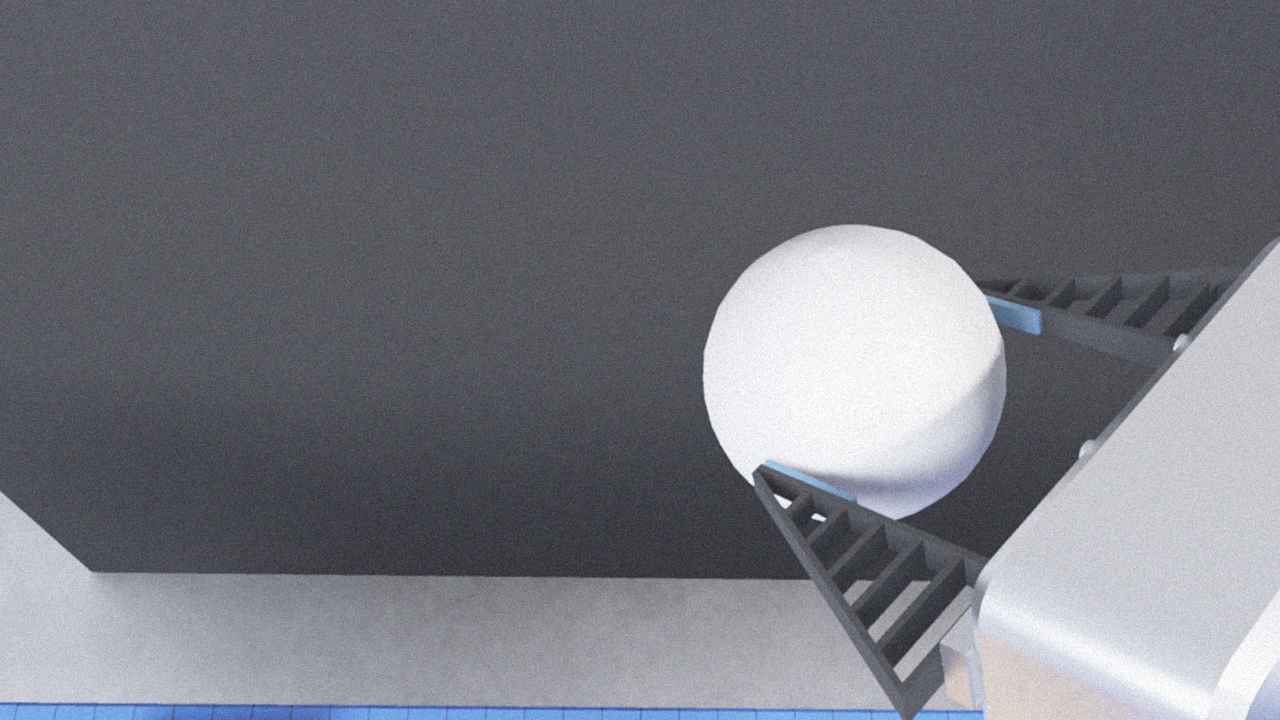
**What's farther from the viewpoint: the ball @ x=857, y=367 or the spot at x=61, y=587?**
spot at x=61, y=587

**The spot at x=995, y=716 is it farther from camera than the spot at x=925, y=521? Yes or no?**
No

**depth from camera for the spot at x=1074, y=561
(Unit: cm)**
20.2

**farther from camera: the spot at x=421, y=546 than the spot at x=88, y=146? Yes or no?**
Yes

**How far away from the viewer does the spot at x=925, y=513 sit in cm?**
105.9

